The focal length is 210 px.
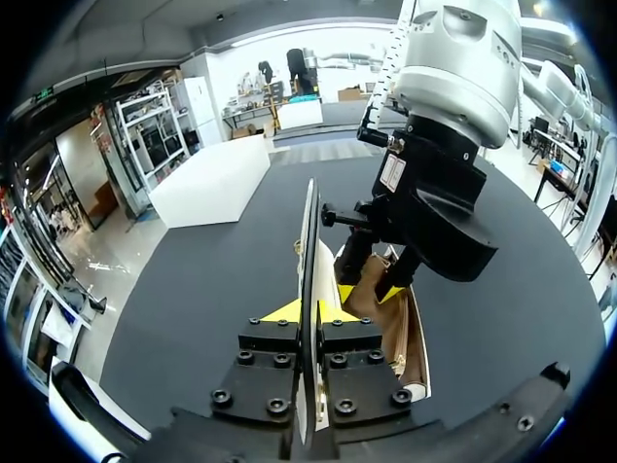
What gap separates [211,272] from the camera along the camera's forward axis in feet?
1.393

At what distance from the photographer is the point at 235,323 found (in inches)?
12.64

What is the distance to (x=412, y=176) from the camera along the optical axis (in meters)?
0.121

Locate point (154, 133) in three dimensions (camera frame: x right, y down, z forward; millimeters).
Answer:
(-2746, -1728, 2588)

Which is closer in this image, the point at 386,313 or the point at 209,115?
the point at 386,313

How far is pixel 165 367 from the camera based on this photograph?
0.250m

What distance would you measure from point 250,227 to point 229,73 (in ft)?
18.965

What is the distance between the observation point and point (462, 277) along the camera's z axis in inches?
4.13

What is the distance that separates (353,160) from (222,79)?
18.471 feet

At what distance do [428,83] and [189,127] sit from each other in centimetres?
497.3

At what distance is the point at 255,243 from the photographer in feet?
1.564

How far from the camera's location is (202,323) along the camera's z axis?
32.5 centimetres

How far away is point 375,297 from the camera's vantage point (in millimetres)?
254

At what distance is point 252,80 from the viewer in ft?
13.720

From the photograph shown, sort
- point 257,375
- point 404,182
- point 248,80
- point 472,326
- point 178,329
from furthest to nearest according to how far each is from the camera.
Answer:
point 248,80, point 178,329, point 472,326, point 404,182, point 257,375

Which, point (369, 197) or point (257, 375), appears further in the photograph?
point (369, 197)

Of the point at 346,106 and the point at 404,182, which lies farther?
the point at 346,106

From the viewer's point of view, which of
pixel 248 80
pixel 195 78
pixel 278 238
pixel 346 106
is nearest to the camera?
pixel 278 238

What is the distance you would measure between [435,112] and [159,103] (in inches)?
182.94

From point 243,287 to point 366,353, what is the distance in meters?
0.352

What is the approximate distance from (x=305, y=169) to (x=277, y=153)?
305mm

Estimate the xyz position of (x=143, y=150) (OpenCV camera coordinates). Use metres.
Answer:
(-2.502, -1.221, 2.192)

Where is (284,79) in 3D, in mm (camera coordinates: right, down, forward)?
(-608, -3852, 4158)
